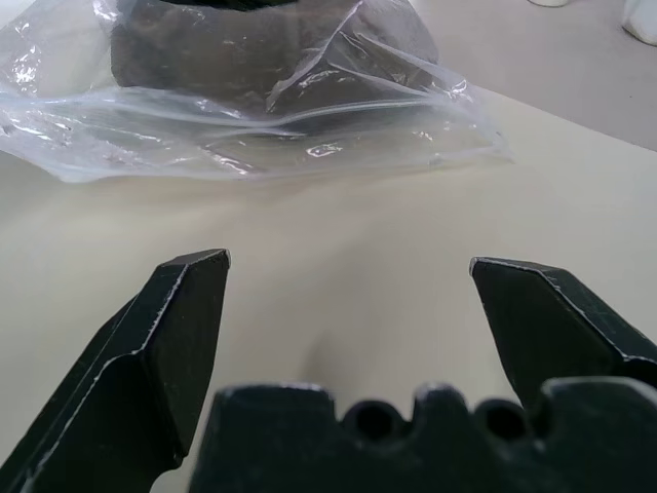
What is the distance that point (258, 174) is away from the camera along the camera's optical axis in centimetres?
18.8

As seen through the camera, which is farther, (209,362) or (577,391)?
(209,362)

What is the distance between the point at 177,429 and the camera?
0.062 m

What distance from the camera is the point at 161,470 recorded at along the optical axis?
65 millimetres

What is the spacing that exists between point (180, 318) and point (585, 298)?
67 millimetres

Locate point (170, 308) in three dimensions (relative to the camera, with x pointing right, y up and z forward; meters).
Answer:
(-0.024, -0.010, 0.064)

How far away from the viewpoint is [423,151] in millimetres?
203

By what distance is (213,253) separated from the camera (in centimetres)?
9.1

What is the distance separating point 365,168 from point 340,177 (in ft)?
0.045

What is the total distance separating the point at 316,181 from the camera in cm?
19.1

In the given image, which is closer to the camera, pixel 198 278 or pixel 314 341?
pixel 198 278

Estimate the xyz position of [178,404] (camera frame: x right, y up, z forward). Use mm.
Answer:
(-23, -25, 64)

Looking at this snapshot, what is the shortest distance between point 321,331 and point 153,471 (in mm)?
78

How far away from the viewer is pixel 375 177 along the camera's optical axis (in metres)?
0.195

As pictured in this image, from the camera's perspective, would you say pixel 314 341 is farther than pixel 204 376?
Yes

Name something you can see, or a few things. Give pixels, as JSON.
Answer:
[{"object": "cap", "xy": [235, 46]}, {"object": "clear plastic bag", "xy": [256, 114]}]

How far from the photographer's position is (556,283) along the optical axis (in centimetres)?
7.1
